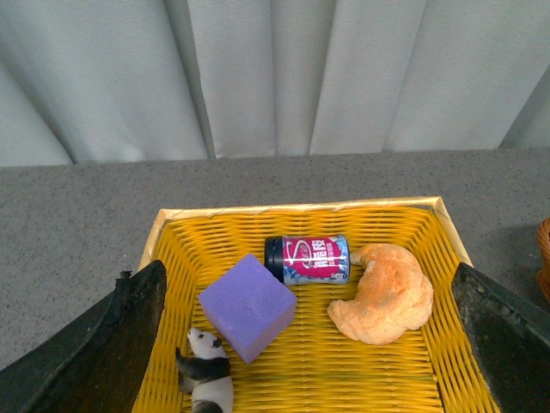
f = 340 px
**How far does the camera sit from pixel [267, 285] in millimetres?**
By my estimate, pixel [267, 285] is 277 millimeters from the camera.

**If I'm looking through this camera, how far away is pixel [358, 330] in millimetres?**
The camera is separated from pixel [358, 330] by 283 millimeters.

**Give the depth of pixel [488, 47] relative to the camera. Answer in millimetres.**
Along the camera's viewing axis, pixel [488, 47] is 349 millimeters out.

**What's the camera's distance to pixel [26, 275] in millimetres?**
In this image, the depth of pixel [26, 275] is roughly 358 millimeters.

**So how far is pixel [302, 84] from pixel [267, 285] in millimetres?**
A string stretched from pixel [302, 84] to pixel [267, 285] would measure 228 millimeters.

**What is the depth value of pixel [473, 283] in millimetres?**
The distance between the lens and pixel [473, 283] is 91 millimeters.

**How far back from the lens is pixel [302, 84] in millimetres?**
Pixel [302, 84] lies at roughly 380 millimeters from the camera.

